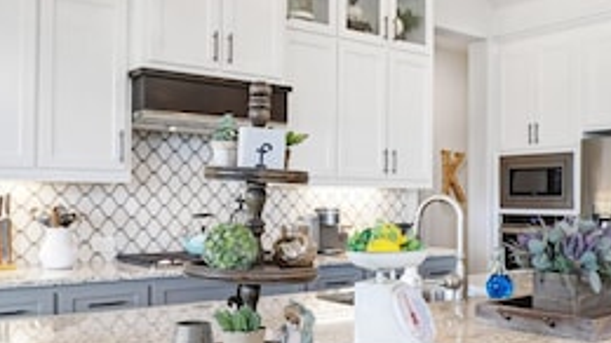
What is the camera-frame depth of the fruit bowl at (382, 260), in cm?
171.8
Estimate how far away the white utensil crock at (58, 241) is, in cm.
335.0
